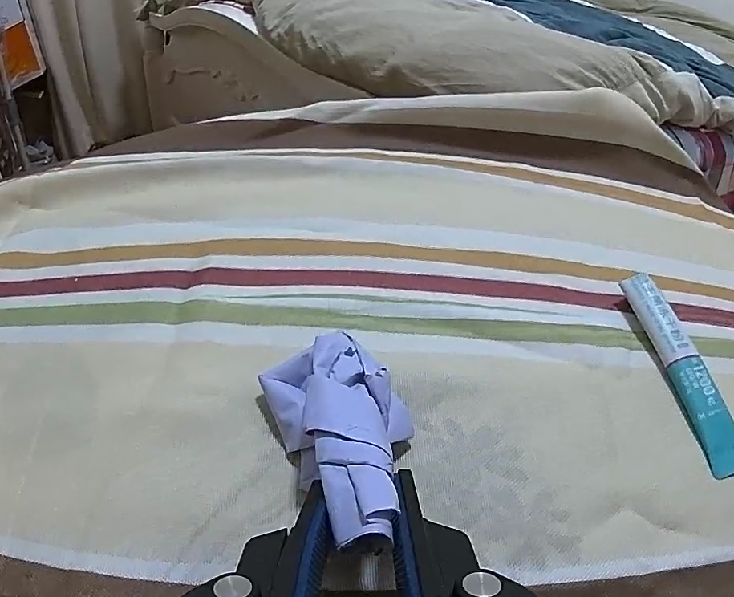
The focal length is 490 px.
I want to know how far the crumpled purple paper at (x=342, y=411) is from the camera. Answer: It's roughly 12.0 centimeters from the lens.
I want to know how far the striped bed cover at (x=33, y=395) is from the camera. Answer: It's roughly 14.3 centimeters from the lens.
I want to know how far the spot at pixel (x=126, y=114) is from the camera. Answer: It's roughly 160.2 centimeters from the lens.
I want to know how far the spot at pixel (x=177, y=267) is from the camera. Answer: It's roughly 19.7 centimeters from the lens.
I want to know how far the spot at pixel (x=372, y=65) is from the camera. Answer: It's roughly 45.1 centimeters from the lens.
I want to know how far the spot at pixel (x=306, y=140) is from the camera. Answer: It's roughly 28.9 centimeters from the lens.
